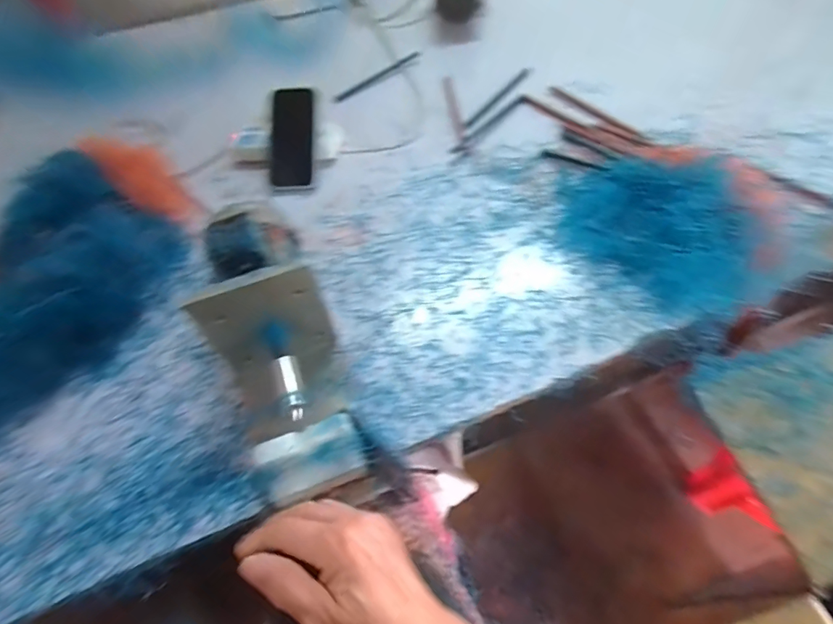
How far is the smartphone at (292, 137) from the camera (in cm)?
69.7
